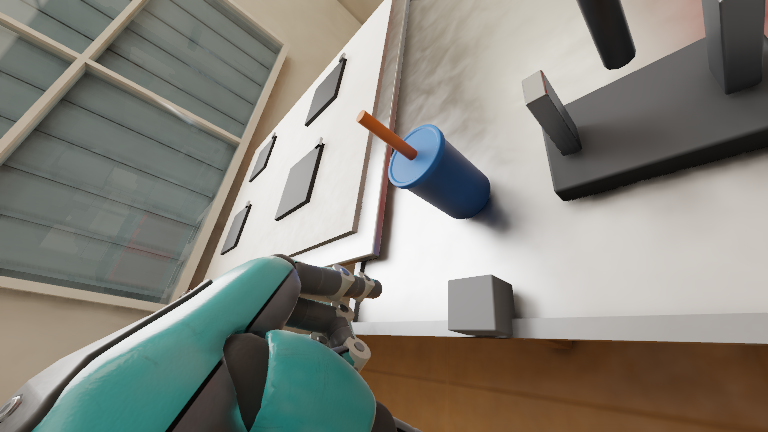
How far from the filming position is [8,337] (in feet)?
4.047

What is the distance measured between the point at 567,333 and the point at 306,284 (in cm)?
29.0

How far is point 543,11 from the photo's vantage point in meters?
0.488

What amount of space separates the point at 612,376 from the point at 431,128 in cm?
98.2

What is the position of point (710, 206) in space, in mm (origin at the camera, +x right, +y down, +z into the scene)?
(283, -8, 246)

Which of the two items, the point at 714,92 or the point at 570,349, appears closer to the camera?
the point at 714,92

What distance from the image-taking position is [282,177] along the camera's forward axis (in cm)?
116.3

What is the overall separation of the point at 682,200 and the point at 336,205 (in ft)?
1.901

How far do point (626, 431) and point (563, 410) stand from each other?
155 mm

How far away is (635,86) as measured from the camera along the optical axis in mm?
301

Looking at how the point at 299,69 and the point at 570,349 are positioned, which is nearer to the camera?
the point at 570,349

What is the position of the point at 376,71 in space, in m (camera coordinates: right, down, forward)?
(-0.022, -0.428, 0.840)

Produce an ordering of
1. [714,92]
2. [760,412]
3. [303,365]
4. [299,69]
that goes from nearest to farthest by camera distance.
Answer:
[303,365], [714,92], [760,412], [299,69]

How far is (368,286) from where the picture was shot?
0.122 m

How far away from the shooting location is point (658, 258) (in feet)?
0.846

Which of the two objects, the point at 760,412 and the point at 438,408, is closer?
the point at 760,412

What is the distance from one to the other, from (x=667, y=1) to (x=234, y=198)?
2.220 metres

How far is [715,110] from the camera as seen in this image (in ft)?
0.804

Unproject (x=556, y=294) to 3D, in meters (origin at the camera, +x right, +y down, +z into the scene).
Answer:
(0.187, 0.085, 0.307)

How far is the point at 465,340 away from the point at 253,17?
2.982 m

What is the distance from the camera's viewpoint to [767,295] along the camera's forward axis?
0.207 m

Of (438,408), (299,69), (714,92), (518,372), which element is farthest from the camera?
(299,69)

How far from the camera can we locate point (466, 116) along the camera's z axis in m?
0.531
